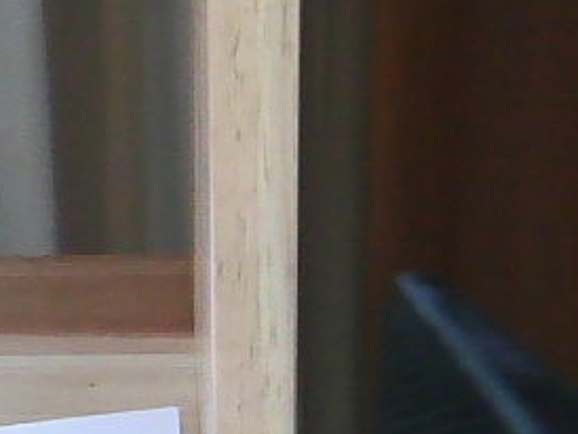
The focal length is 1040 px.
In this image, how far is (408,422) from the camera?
116mm

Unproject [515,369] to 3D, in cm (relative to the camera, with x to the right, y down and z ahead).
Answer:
(2.0, 1.4, 10.1)

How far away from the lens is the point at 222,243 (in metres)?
0.183

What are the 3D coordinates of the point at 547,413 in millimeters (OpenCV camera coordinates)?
(21, 16, 93)

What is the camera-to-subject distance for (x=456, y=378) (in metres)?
0.102

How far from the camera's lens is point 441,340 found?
106 millimetres

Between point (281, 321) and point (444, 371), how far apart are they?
0.091 meters

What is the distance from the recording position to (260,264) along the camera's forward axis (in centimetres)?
18.9

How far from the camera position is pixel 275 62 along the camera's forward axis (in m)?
0.174

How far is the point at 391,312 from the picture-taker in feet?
0.403

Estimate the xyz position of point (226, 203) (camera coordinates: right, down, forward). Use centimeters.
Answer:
(-1.1, -0.2, 18.0)

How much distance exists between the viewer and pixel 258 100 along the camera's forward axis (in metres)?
0.174

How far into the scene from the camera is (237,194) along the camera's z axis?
180 mm
